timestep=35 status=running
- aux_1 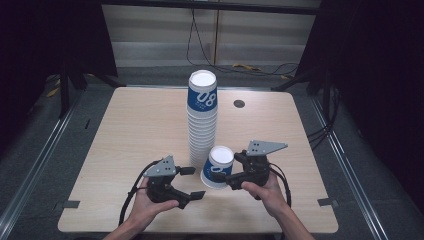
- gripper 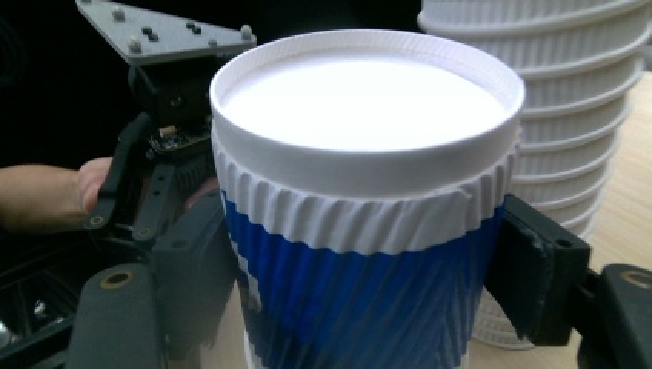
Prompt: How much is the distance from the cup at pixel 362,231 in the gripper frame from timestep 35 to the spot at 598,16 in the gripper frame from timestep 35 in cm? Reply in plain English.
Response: 11.1 centimeters or so.

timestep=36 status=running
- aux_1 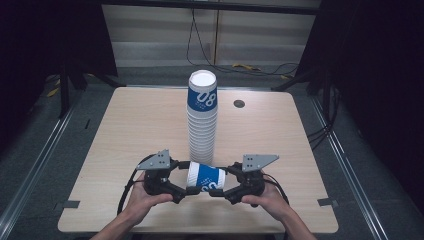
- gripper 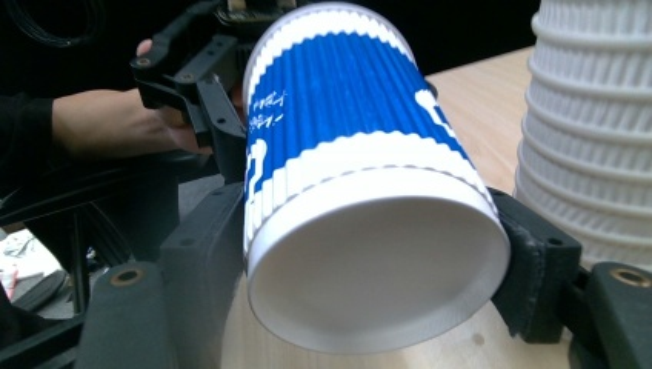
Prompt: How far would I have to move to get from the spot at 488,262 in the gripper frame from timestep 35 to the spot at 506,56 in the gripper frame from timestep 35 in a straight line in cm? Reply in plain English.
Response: Straight line: 8.2 centimeters.

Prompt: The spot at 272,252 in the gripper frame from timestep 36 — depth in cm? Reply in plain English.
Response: It's roughly 6.6 centimeters from the lens.

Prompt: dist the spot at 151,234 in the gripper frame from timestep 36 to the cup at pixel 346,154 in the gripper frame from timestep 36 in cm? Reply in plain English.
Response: Straight line: 39.6 centimeters.

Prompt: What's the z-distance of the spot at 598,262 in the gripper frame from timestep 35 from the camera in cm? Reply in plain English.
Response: About 24.1 centimeters from the camera.

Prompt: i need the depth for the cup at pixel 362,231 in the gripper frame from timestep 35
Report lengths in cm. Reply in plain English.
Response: Estimated at 5.3 centimeters.

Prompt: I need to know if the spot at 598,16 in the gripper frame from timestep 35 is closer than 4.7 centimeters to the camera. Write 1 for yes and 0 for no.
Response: 0

